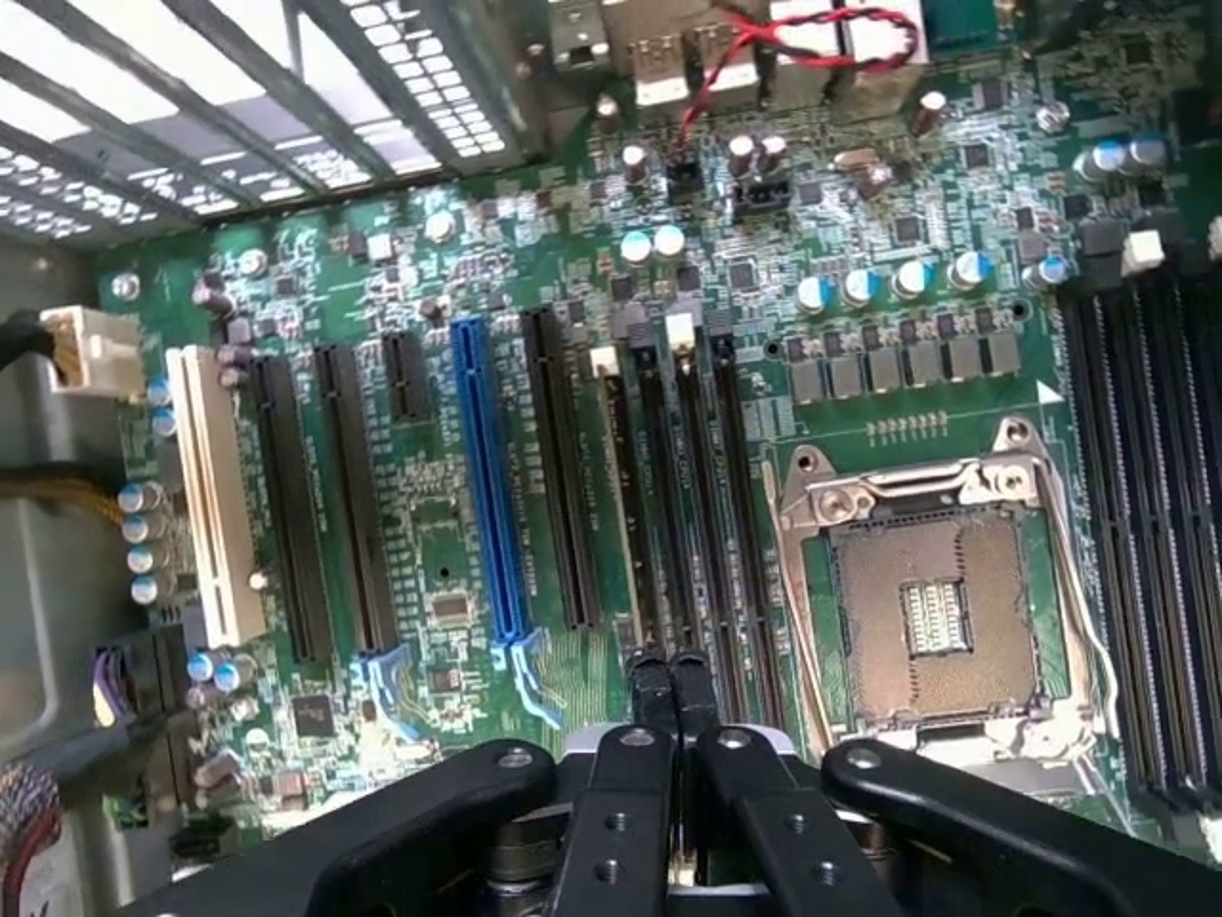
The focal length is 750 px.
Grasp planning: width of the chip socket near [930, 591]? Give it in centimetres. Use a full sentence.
To fit around the chip socket near [930, 591], the fingers should spread 4.8 centimetres.
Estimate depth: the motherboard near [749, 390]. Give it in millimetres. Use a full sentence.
In this image, the depth of the motherboard near [749, 390] is roughly 209 millimetres.
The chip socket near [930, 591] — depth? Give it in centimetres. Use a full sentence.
The depth of the chip socket near [930, 591] is 20.4 centimetres.
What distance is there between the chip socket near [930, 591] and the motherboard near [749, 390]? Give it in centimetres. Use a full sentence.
The direct distance between the chip socket near [930, 591] and the motherboard near [749, 390] works out to 7.4 centimetres.
